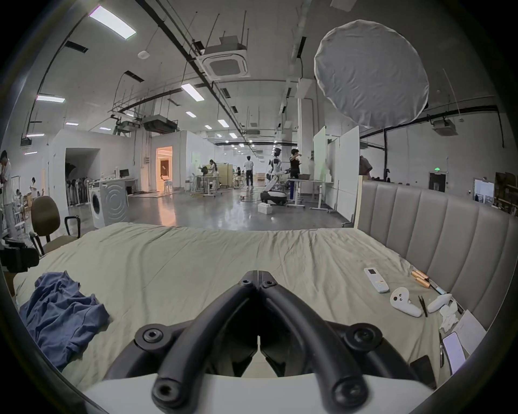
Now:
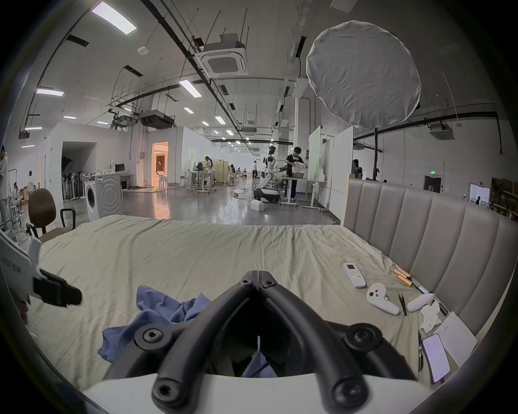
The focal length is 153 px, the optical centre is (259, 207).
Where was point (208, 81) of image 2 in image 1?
[210, 85]
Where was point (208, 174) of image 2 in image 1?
[213, 178]
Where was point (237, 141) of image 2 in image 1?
[240, 144]
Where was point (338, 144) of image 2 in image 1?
[344, 144]
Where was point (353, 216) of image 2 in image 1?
[368, 219]
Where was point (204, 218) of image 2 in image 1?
[210, 223]
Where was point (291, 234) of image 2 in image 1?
[308, 239]
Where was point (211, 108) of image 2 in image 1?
[213, 111]
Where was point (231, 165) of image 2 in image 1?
[236, 168]
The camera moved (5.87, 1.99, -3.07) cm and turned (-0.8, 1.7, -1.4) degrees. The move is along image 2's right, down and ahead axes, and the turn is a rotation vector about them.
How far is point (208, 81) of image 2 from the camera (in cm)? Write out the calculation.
Match in image 1: (210, 85)
Lens distortion: too large to triangulate
Estimated depth ~ 353.3 cm
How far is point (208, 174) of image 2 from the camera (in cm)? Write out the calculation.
Match in image 1: (213, 178)
Lens distortion: small
Without the rotation = (213, 178) rotated by (0.8, -1.7, 1.4) degrees = (209, 174)
Disparity in x = 209 - 208 = 1 px, too small to triangulate
Estimated depth ~ 631.2 cm
